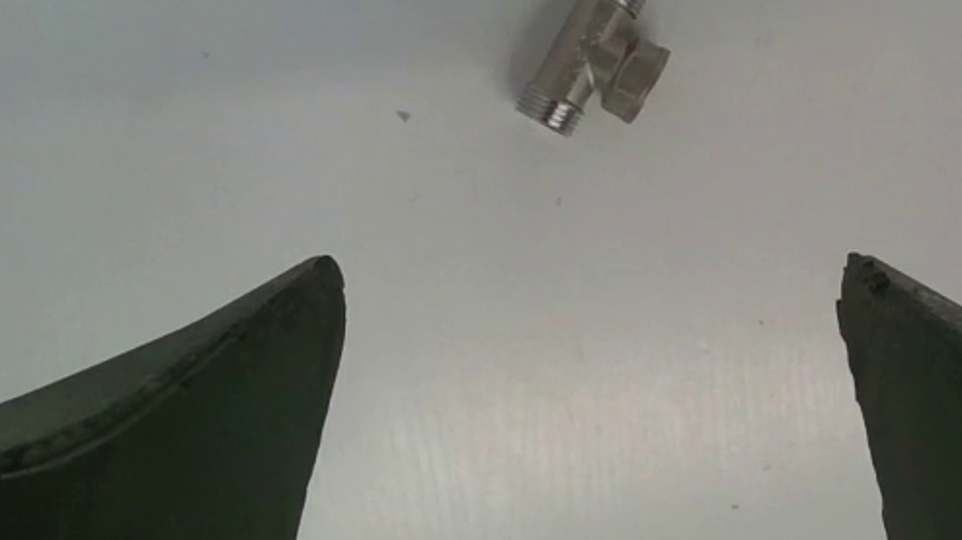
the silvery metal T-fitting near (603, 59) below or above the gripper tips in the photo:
above
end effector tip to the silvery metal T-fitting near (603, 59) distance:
11 cm
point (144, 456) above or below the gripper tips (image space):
below
